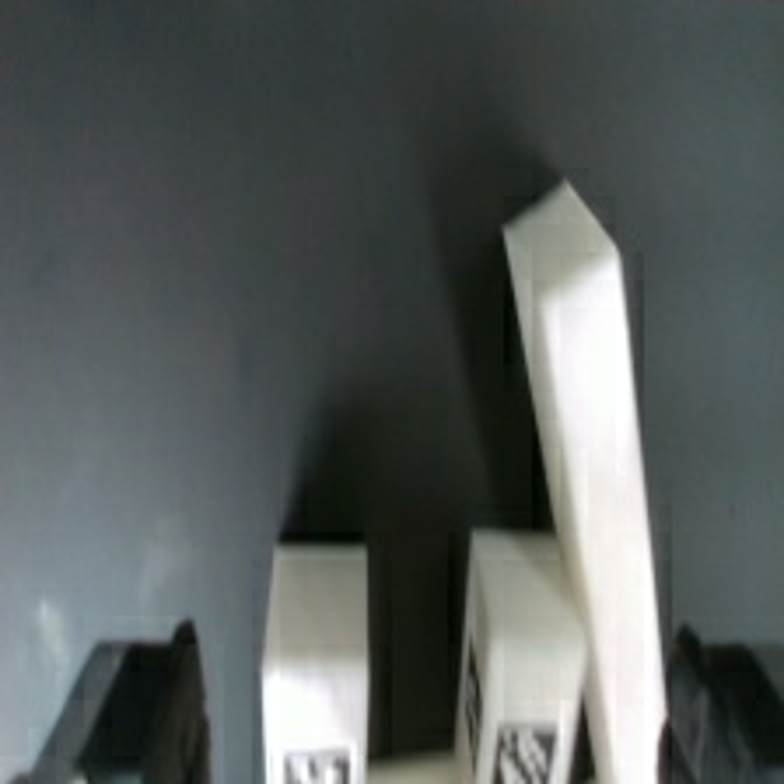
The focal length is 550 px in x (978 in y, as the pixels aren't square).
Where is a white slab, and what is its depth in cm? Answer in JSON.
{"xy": [313, 670], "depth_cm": 15.7}
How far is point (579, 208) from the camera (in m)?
0.154
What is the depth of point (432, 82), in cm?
15.2
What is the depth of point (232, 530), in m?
0.180
